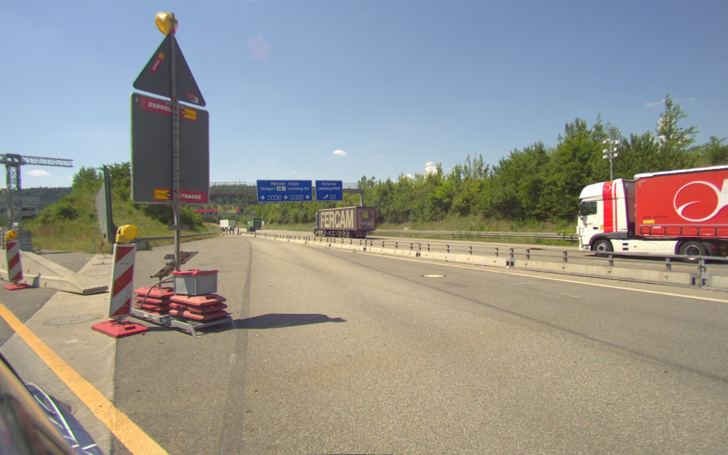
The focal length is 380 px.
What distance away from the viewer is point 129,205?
58.1 m

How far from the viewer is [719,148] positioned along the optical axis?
33.8 metres

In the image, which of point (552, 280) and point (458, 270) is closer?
point (552, 280)

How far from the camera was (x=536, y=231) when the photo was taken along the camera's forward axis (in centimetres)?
3328

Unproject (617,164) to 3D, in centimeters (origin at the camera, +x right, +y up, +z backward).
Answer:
(2210, 511, -3222)

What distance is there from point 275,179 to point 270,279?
53203 millimetres

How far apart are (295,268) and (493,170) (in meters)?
36.0

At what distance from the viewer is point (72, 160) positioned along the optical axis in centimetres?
2876

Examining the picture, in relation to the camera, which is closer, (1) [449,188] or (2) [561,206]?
(2) [561,206]

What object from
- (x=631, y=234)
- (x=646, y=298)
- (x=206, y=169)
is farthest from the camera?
(x=631, y=234)

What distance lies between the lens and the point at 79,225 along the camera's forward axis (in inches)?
1938

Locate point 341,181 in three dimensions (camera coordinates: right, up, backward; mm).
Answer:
(-3010, 7703, -66703)

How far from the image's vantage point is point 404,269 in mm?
13831

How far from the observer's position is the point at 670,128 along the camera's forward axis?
4061cm

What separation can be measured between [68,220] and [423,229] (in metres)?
47.5

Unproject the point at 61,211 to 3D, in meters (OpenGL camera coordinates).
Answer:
(-39.33, 1.85, -50.11)

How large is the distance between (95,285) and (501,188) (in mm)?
40375

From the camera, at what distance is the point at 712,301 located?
290 inches

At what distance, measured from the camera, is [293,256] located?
19.6 metres

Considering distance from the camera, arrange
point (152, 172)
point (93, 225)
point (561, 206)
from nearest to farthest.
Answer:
point (152, 172) → point (561, 206) → point (93, 225)

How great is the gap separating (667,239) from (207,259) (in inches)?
835

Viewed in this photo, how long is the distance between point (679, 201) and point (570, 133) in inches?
989

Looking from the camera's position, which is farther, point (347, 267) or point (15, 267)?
point (347, 267)
